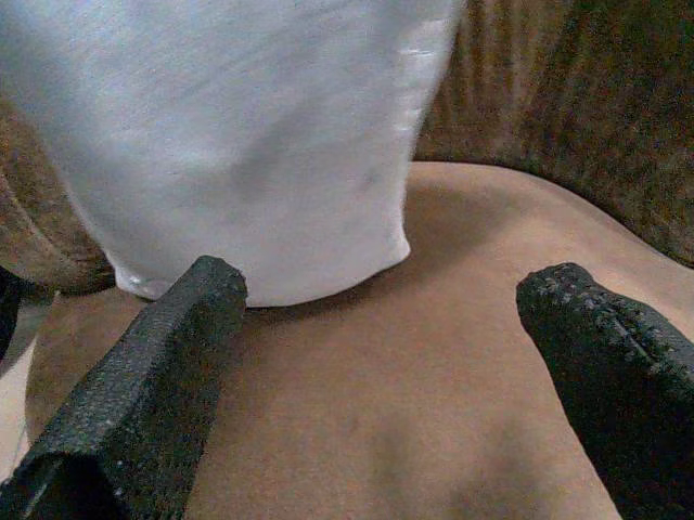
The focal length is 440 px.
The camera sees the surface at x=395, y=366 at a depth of 37 centimeters.
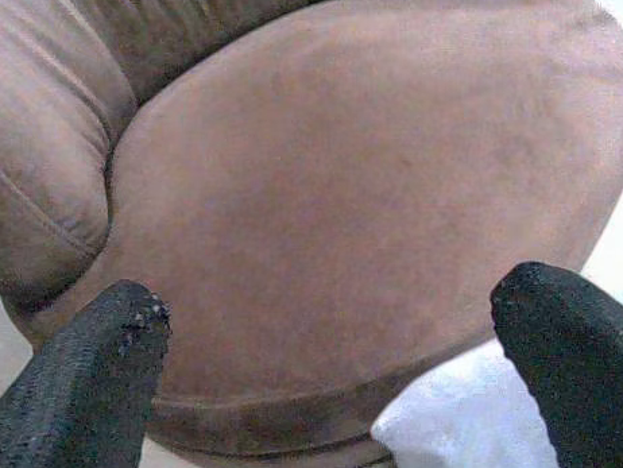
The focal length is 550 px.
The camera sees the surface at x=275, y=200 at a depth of 55 centimeters.
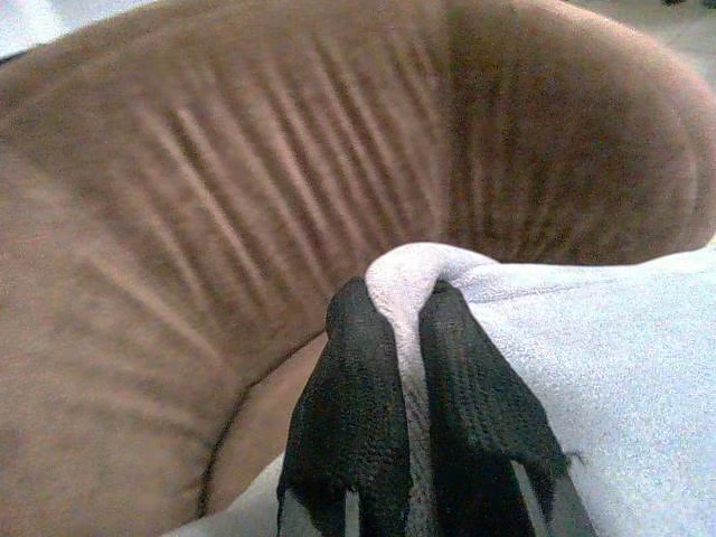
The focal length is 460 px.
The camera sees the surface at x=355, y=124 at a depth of 53 centimeters.
